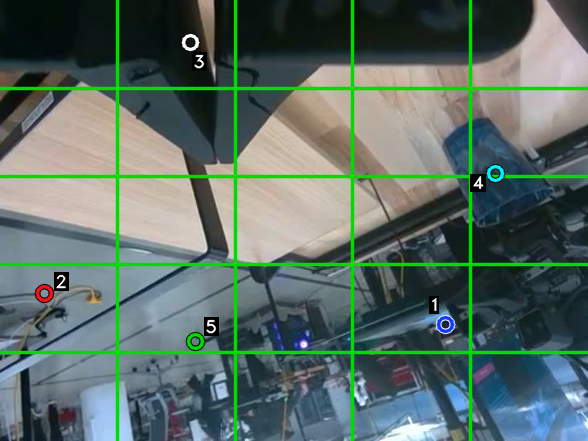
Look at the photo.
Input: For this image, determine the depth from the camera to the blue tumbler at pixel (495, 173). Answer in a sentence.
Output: The distance between the lens and the blue tumbler at pixel (495, 173) is 48.3 cm.
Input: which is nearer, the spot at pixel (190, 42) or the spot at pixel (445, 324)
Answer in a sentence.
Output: Looking at the spot at pixel (190, 42) and the spot at pixel (445, 324), what sits nearer the lens is the spot at pixel (190, 42).
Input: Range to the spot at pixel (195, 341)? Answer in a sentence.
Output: The estimated depth of the spot at pixel (195, 341) from the camera is 456.7 cm.
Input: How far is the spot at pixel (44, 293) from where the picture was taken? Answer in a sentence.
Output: Looking through the camera, the spot at pixel (44, 293) is about 262.6 cm away.
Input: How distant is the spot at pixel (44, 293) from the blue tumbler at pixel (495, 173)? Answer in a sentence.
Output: A straight line from the blue tumbler at pixel (495, 173) to the spot at pixel (44, 293) would be 297.0 cm long.
